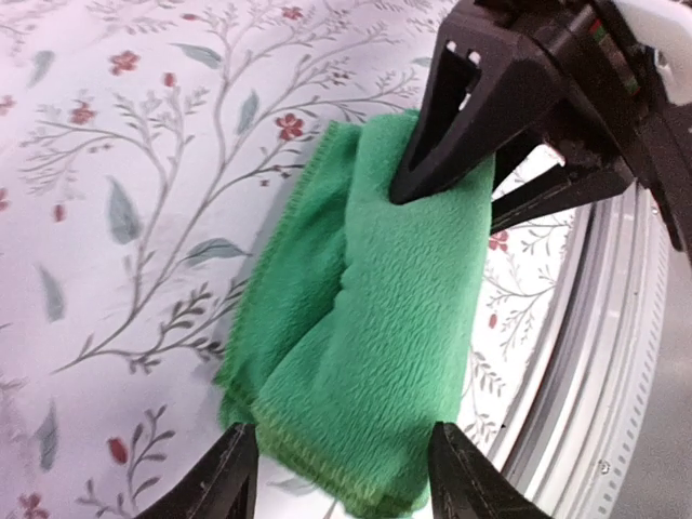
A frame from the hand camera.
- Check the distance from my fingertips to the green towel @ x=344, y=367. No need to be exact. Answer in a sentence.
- Distance from the claw tips to the green towel @ x=344, y=367 is estimated at 2 cm.
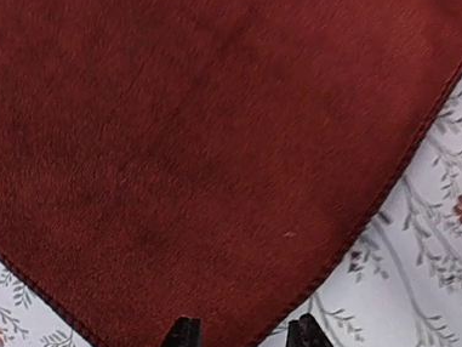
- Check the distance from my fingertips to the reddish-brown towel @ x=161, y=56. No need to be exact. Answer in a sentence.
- Distance from the claw tips to the reddish-brown towel @ x=161, y=56 is estimated at 12 cm.
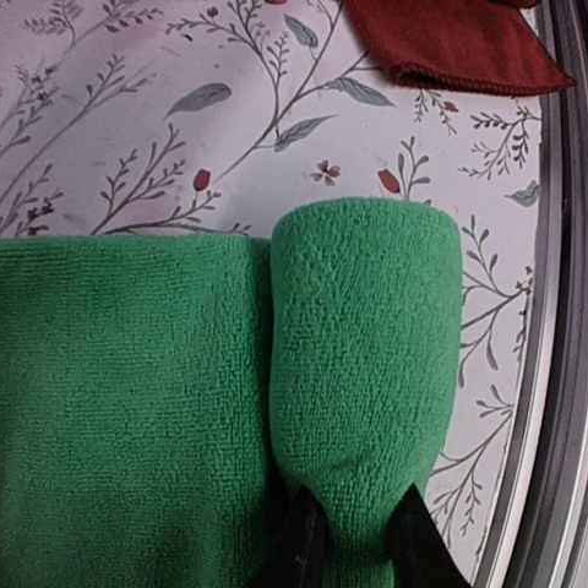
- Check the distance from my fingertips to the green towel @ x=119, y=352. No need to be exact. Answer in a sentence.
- Distance from the claw tips to the green towel @ x=119, y=352 is estimated at 7 cm.
